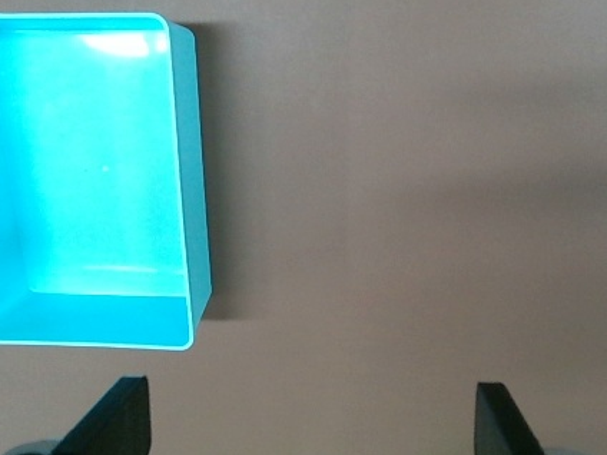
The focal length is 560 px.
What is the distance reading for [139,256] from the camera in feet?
2.16

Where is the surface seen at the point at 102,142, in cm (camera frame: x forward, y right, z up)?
(62.2, -21.9, 9.4)

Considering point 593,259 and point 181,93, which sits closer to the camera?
point 181,93

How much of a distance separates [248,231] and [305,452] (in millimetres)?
301

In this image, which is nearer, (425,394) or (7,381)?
(425,394)

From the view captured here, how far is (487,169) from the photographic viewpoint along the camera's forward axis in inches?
22.79

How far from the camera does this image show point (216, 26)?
0.57 m

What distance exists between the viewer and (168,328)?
600mm

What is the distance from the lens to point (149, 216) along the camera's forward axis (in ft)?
2.11

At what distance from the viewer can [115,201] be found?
2.105 feet

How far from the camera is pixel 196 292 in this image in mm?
601

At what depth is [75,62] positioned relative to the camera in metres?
0.60

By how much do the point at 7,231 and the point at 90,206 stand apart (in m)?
0.09

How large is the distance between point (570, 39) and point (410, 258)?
0.28 metres

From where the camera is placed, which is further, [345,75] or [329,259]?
[329,259]

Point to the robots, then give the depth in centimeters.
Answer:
(110,444), 13.4 centimeters

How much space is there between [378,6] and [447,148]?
0.16 metres

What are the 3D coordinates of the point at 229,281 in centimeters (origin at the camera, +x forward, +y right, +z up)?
(65.5, -8.4, -6.1)
